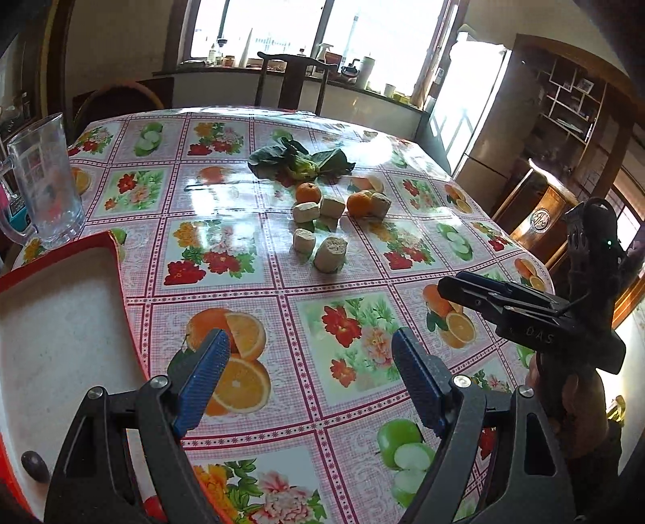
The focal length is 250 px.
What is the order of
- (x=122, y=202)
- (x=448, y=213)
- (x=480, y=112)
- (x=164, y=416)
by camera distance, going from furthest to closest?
1. (x=480, y=112)
2. (x=448, y=213)
3. (x=122, y=202)
4. (x=164, y=416)

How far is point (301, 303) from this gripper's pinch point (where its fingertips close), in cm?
9.6

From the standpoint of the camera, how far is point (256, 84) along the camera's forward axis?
1183 millimetres

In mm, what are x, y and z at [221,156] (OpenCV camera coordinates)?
(-142, -175, 357)

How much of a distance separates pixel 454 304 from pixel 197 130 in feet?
1.589

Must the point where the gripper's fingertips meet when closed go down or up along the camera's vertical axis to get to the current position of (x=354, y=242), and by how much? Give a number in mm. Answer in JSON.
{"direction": "up", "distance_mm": 62}

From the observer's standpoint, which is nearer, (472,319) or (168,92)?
(472,319)

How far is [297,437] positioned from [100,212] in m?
0.344

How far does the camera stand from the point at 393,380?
19.0 cm

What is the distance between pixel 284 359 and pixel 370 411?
8.2cm

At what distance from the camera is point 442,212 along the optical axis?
42.9 cm

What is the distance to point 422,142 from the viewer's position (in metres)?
1.586

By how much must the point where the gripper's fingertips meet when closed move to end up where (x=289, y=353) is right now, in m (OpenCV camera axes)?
(-0.016, 0.036, 0.059)

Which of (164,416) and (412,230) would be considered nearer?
(164,416)

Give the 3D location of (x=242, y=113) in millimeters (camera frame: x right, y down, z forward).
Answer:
(-132, -298, 413)

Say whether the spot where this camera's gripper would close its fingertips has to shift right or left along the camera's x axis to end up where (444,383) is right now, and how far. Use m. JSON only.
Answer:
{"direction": "right", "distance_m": 0.048}

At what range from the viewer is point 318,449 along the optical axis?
0.140 metres

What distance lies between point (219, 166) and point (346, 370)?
331 mm

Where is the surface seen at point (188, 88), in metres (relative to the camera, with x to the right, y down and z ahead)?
(-0.738, -1.073, 1.091)

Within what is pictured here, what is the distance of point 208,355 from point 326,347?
0.128 metres

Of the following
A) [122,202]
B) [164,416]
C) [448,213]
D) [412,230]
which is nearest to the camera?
[164,416]

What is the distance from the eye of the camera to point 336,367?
19.0cm

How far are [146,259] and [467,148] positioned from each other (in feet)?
5.412

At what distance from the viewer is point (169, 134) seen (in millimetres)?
335

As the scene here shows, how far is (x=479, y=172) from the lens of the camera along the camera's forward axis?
1257 millimetres

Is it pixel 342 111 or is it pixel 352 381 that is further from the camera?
pixel 342 111

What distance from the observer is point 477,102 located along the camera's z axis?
1008 millimetres
